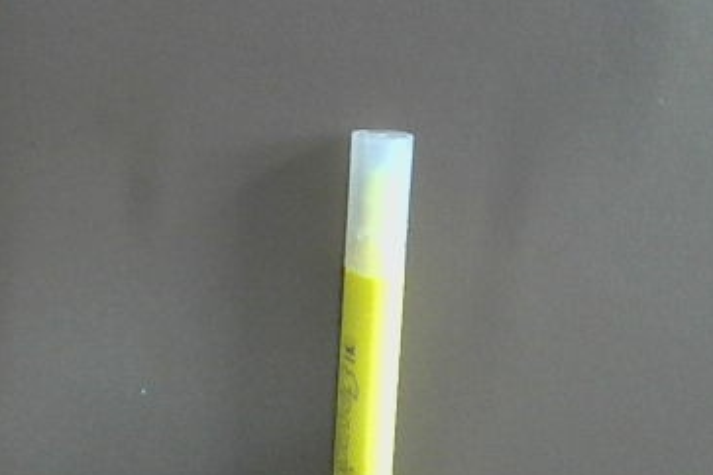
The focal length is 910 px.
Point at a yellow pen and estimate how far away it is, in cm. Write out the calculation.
Location: (380, 179)
Edges: (341, 362), (398, 365)
Size in the image = sqrt((398 - 341)^2 + (365 - 362)^2) = 57 px
Physical size: about 1.5 cm
Distance = focal length * physical size / size in the image = 910 * 1.5 / 57 = 23.9 cm
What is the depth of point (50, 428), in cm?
24.5
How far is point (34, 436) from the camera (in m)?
0.24
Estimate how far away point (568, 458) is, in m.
0.25
